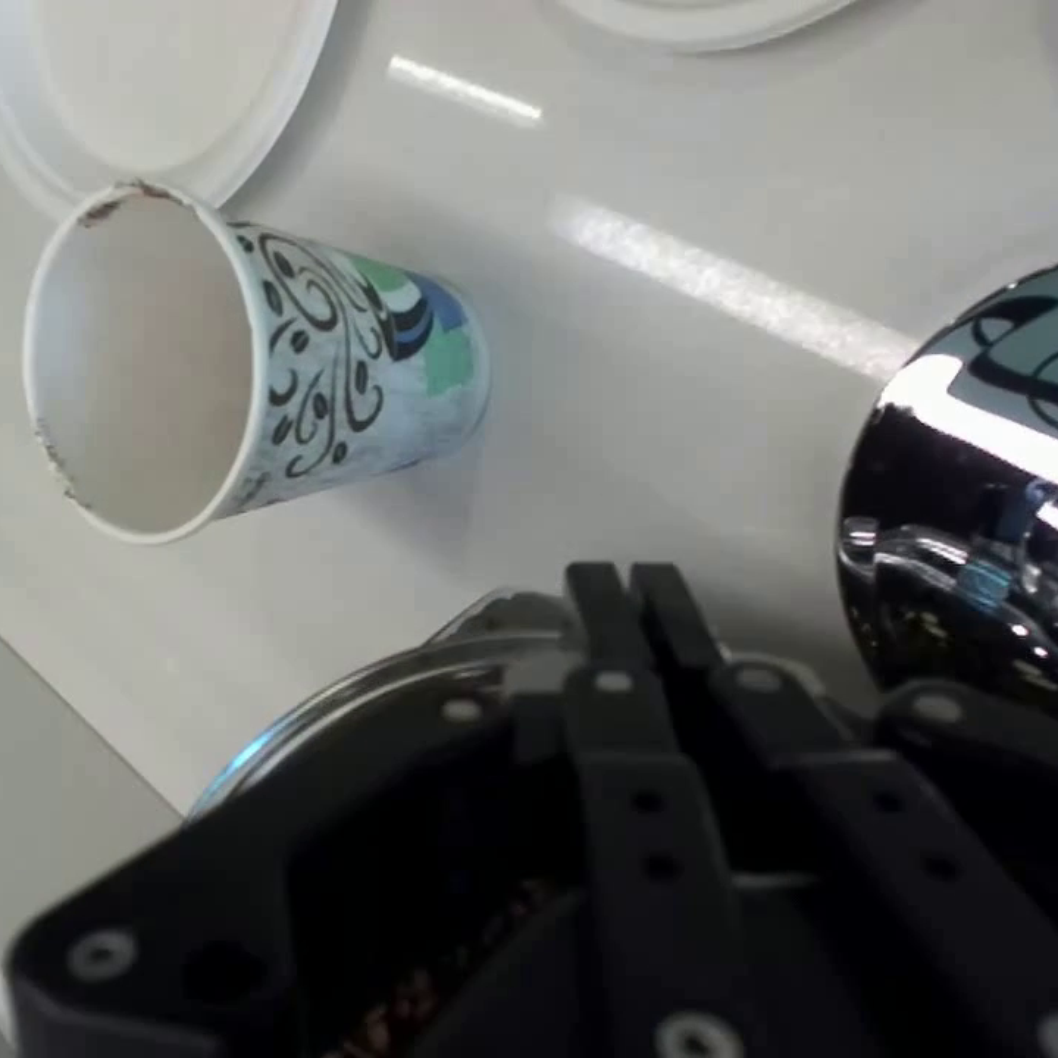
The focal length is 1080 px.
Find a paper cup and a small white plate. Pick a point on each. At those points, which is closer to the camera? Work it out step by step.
Paper cup: pixel (274, 347), depth ≈ 23.8 cm
Small white plate: pixel (124, 85), depth ≈ 41.4 cm
Comparison: 23.8 < 41.4
Closer: paper cup
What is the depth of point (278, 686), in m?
0.403
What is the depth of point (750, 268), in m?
0.284
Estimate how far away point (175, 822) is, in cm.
43.9
